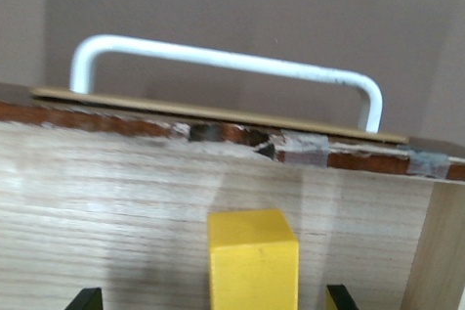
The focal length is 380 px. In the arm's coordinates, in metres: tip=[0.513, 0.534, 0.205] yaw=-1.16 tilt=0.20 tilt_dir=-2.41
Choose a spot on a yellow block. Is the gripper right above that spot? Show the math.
Yellow block: at (252, 243)
Spot straight below the gripper: (214, 241)
Error right in the image: about 0.020 m
Error up in the image: about 0.000 m
Image right, in the arm's axes = (cos(yaw), sin(yaw)) = (cos(-1.16), sin(-1.16)) = (0.399, -0.917)
Image up, in the arm's axes = (-sin(yaw), cos(yaw)) = (0.917, 0.399)
Move = error right * image right + error up * image up = 0.020 * (0.399, -0.917) + 0.000 * (0.917, 0.399) = (0.008, -0.018) m
Goal = tip + move = (0.513, 0.534) + (0.008, -0.018) = (0.521, 0.516) m
Distance to move = sqrt(0.008^2 + (-0.018)^2) = 0.01970 m
Lined up (within 0.02 m)? 0.01970 < 0.02, so yes
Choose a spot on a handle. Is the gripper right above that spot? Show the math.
Handle: at (96, 45)
Spot straight below the gripper: (214, 241)
Error right in the image: about -0.055 m
Error up in the image: about 0.102 m
Image right, in the arm's axes = (cos(yaw), sin(yaw)) = (cos(-1.16), sin(-1.16)) = (0.399, -0.917)
Image up, in the arm's axes = (-sin(yaw), cos(yaw)) = (0.917, 0.399)
Move = error right * image right + error up * image up = -0.055 * (0.399, -0.917) + 0.102 * (0.917, 0.399) = (0.072, 0.091) m
Goal = tip + move = (0.513, 0.534) + (0.072, 0.091) = (0.585, 0.625) m
Distance to move = sqrt(0.072^2 + 0.091^2) = 0.116 m
Lined up (within 0.02 m)? 0.116 >= 0.02, so no
